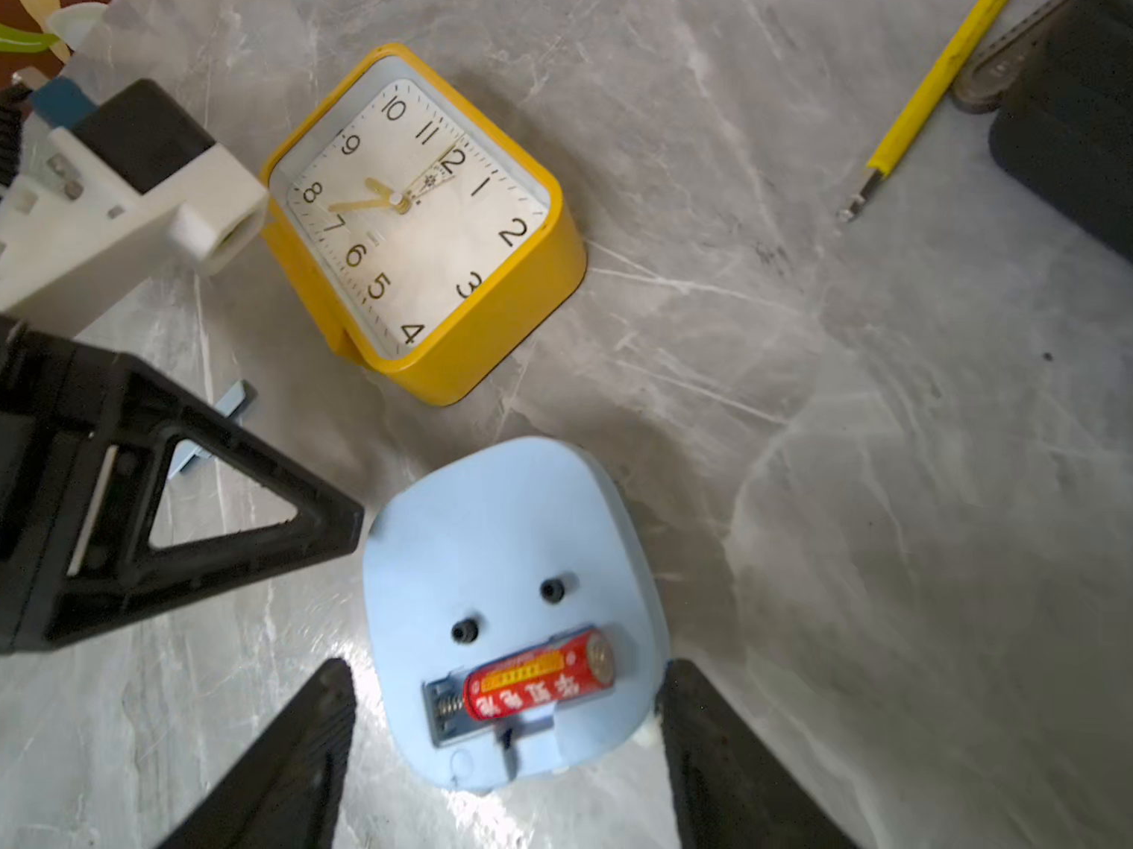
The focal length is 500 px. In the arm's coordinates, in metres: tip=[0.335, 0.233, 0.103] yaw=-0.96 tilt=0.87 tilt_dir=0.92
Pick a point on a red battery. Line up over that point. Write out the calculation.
Red battery: at (538, 682)
Where the gripper would land: (560, 662)
Gap right in the picture ≈ -0.006 m
Gap up in the picture ≈ -0.004 m
Picture right, in the arm's axes = (cos(yaw), sin(yaw)) = (cos(-0.96), sin(-0.96)) = (0.574, -0.819)
Picture up, in the arm's axes = (-sin(yaw), cos(yaw)) = (0.819, 0.574)
Move = gap right × picture right + gap up × picture up = -0.006 × (0.574, -0.819) + (-0.004) × (0.819, 0.574) = (-0.007, 0.003) m
Target = tip + move = (0.335, 0.233) + (-0.007, 0.003) = (0.328, 0.236) m
Length of the move = √((-0.007)² + 0.003²) = 0.008 m
Lined up to begin with (within 0.02 m)? 0.008 < 0.02, so yes
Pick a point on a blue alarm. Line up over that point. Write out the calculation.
Blue alarm: at (488, 528)
Where the gripper would land: (560, 662)
Gap right in the picture ≈ -0.025 m
Gap up in the picture ≈ 0.034 m
Picture right, in the arm's axes = (cos(yaw), sin(yaw)) = (cos(-0.96), sin(-0.96)) = (0.574, -0.819)
Picture up, in the arm's axes = (-sin(yaw), cos(yaw)) = (0.819, 0.574)
Move = gap right × picture right + gap up × picture up = -0.025 × (0.574, -0.819) + 0.034 × (0.819, 0.574) = (0.013, 0.040) m
Target = tip + move = (0.335, 0.233) + (0.013, 0.040) = (0.348, 0.273) m
Length of the move = √(0.013² + 0.040²) = 0.042 m
Lined up to begin with (within 0.02 m)? 0.042 ≥ 0.02, so no
